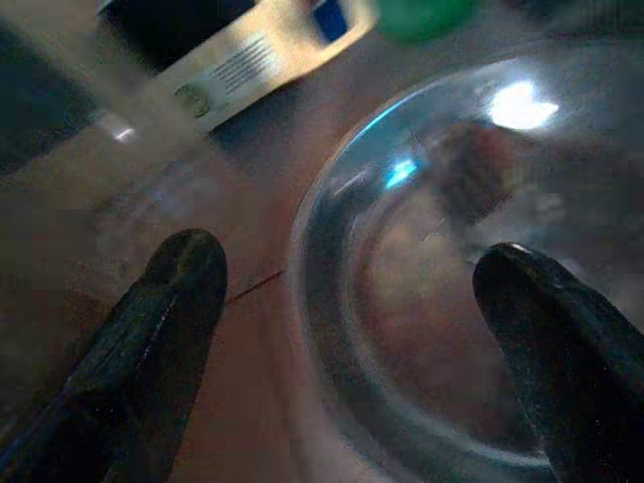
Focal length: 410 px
Question: When you look at this picture and think about how far things are from the camera, which would you say is nearer, the surface at (66, 447) or the surface at (280, 44)? Answer in a sentence.
Answer: That's the surface at (66, 447).

Question: What's the depth of the surface at (299, 30) in this frame? Roughly is fine. Tell me briefly.
Answer: 20 centimeters.

Question: In this picture, how far from the camera is the surface at (155, 354)? Roughly is fine. Tell me briefly.
Answer: Somewhere near 6 centimeters.

Question: How far is the surface at (607, 213) from where the picture was taken? Roughly is fine. Tell me briefly.
Answer: Depth: 16 centimeters.

Question: Guess how far the surface at (163, 449) is from the lens. Roughly is fine. Tell me briefly.
Answer: Depth: 7 centimeters.

